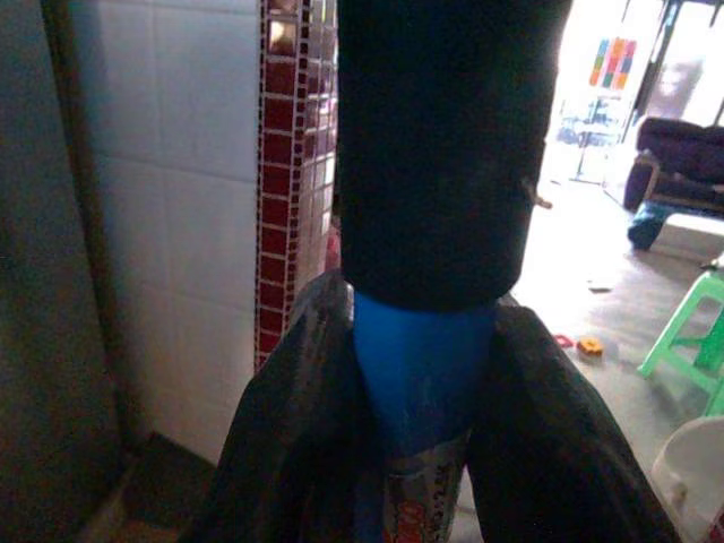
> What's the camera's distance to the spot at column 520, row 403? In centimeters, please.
I'd estimate 6.1 centimeters.
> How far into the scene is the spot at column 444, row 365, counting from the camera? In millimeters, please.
It's about 62 millimeters away.
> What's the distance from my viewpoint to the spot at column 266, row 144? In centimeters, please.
Looks like 67.6 centimeters.
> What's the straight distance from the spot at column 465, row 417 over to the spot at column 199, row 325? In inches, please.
Looks like 33.3 inches.
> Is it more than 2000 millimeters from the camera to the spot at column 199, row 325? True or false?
False.
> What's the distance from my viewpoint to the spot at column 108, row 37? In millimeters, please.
That's 707 millimeters.
